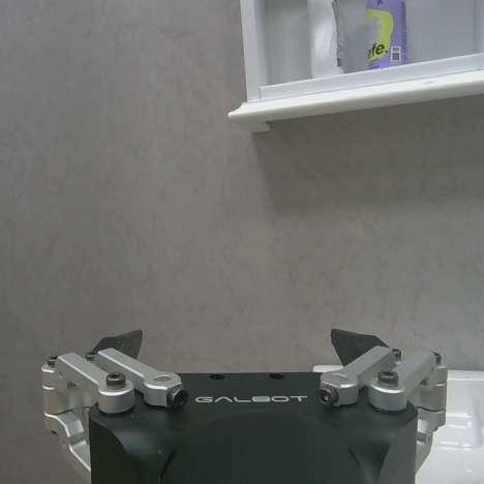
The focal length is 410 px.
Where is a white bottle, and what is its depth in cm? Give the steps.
Position in the image: (316, 8)
Opposite edges: (311, 34), (340, 32)
Size in pixels = √((340 − 311)² + (34 − 32)²) = 29 px
Physical size ≈ 3.5 cm
Depth = focal length × physical size / size in pixels = 410 × 3.5 / 29 = 49.5 cm
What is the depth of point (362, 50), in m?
0.552
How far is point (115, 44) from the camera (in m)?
0.663
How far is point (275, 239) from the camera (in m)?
0.627
